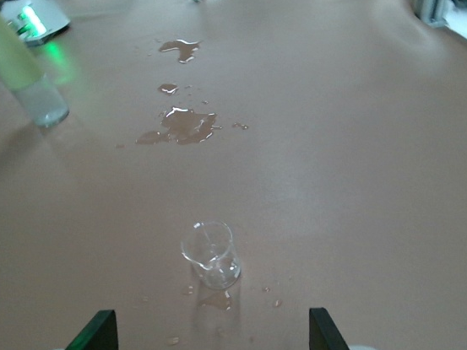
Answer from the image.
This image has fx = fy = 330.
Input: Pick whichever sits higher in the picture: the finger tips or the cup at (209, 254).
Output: The cup at (209, 254)
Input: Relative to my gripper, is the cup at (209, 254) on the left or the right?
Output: Left
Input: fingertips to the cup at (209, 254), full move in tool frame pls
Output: 1.7 cm left, 3.5 cm down, 21.0 cm forward
